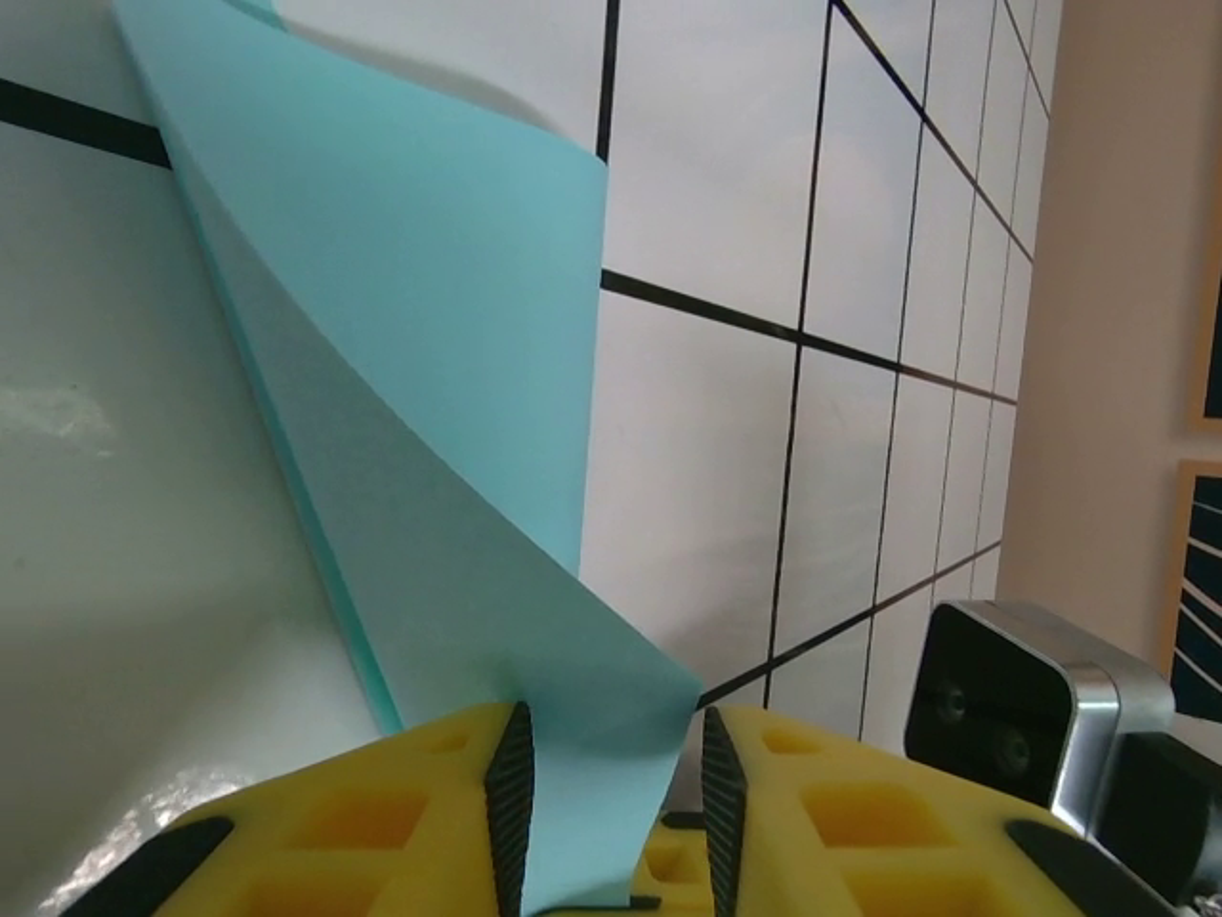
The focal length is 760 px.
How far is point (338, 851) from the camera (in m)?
0.061
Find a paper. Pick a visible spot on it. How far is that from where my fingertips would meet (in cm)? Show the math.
Where the fingertips would meet: at (618, 738), depth ≈ 9.4 cm
Paper: at (421, 383), depth ≈ 11.3 cm
Forward = object depth - fingertip depth = 11.3 - 9.4 = 1.9 cm
Right of the fingertips ≈ -2.9 cm
Down from the fingertips ≈ -4.6 cm
Distance = sqrt(forward^2 + right^2 + down^2) = sqrt(1.9^2 + (-2.9)^2 + (-4.6)^2) = 5.8 cm
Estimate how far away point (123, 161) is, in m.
0.081
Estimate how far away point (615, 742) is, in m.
0.102
